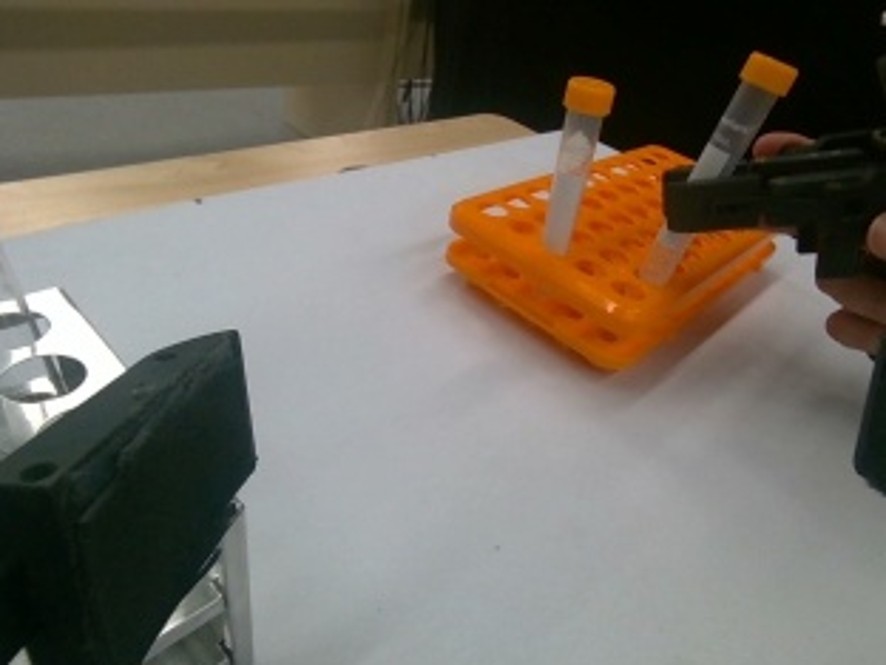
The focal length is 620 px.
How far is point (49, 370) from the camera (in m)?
0.155
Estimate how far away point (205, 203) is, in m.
0.378
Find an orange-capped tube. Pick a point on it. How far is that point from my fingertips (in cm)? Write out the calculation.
Where the fingertips would meet: pixel (540, 382), depth ≈ 11.4 cm
Orange-capped tube: pixel (592, 92), depth ≈ 26.7 cm
Forward = object depth - fingertip depth = 26.7 - 11.4 = 15.3 cm
Right of the fingertips ≈ 3.6 cm
Down from the fingertips ≈ -11.5 cm
Total distance = sqrt(forward^2 + right^2 + down^2) = sqrt(15.3^2 + 3.6^2 + (-11.5)^2) = 19.5 cm
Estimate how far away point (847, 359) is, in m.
0.385
